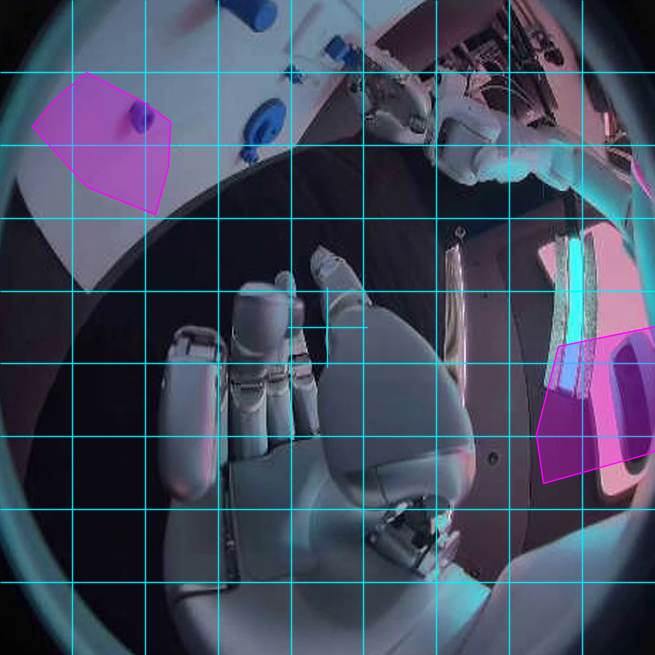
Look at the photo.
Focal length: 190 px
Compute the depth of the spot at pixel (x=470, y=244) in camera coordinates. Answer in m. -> 2.1
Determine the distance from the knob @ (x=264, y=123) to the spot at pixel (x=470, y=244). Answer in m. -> 2.9
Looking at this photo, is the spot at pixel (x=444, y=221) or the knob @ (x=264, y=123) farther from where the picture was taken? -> spot at pixel (x=444, y=221)
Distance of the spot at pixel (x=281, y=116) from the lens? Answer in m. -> 0.2
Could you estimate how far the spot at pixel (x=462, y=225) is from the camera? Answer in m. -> 2.1
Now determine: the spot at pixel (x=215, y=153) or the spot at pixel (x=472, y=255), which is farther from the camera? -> spot at pixel (x=472, y=255)
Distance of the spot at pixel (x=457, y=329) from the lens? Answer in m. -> 1.8
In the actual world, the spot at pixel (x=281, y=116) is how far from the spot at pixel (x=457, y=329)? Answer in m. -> 2.2
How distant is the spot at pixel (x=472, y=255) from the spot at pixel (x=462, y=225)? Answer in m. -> 0.4
